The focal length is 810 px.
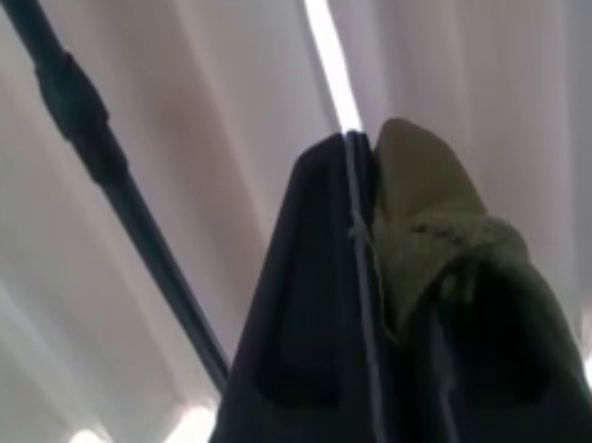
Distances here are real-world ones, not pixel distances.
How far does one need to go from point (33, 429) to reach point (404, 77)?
0.816 meters

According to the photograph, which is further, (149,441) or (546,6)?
(149,441)

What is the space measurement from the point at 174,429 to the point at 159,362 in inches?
6.84

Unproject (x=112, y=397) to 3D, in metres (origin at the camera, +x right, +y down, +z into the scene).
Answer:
(-0.249, 0.238, 1.119)

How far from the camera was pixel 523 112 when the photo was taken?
0.795 meters

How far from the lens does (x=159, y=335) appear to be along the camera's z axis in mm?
1072

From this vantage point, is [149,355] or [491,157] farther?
[149,355]

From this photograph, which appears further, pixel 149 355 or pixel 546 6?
pixel 149 355

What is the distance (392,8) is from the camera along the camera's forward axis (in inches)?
26.85

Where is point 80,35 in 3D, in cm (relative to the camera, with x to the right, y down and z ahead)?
(-18.2, -15.7, 68.4)

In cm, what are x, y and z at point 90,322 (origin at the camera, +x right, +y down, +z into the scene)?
(-24.8, 12.1, 99.3)

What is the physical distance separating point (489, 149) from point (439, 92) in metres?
0.101

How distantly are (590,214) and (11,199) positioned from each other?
0.625 m

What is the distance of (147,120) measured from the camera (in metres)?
0.776

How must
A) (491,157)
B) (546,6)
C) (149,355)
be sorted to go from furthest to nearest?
(149,355), (491,157), (546,6)

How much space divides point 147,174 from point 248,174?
11.5cm

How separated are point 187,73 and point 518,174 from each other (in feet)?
1.204

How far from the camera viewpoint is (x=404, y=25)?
706mm

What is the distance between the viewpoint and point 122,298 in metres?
1.000

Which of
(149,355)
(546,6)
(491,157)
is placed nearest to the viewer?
(546,6)

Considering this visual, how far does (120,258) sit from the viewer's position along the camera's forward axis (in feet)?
3.087

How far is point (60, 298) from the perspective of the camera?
94.0 centimetres

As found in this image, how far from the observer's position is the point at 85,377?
1.064 m
